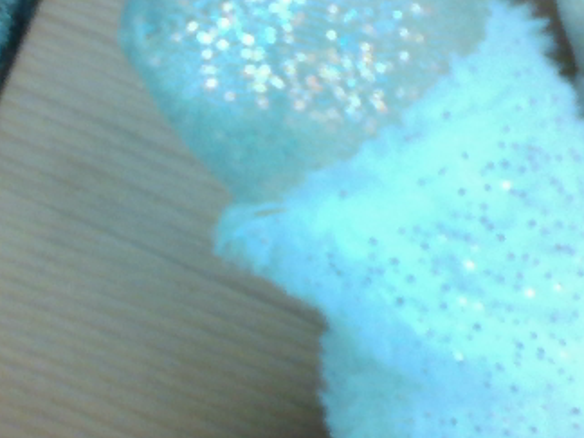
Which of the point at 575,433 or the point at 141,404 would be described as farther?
the point at 141,404

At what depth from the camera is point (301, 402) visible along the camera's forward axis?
19.7 cm

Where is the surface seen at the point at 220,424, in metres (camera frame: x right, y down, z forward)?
(-0.013, 0.037, 0.199)

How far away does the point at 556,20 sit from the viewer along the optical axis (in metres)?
0.183

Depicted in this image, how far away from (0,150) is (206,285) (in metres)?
0.045

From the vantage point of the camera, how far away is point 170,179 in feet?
0.645

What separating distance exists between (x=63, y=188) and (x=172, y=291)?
27 millimetres

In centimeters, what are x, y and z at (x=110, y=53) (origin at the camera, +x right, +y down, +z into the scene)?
(-3.3, -3.0, 19.5)

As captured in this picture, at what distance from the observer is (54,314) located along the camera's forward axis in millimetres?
200

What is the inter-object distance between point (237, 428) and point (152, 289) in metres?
0.029

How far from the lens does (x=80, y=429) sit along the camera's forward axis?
0.202 meters

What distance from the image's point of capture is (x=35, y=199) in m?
0.199

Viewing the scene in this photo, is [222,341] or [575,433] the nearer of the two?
[575,433]

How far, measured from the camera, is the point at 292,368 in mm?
197

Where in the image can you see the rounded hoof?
(292,11)

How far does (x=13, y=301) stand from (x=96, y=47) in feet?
0.161

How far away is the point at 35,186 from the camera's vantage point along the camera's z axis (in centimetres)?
19.8
